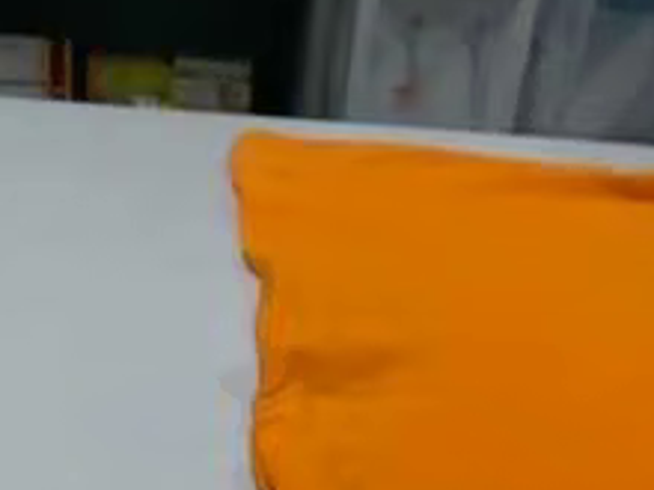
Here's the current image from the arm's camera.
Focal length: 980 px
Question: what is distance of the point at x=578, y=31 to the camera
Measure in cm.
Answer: 177.0 cm

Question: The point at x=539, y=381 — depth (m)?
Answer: 0.388 m

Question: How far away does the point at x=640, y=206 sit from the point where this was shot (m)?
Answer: 0.601 m

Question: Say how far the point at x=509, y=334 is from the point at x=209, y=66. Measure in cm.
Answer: 154.1 cm

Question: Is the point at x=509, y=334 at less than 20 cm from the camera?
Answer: no

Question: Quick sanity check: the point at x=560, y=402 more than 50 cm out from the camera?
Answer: no

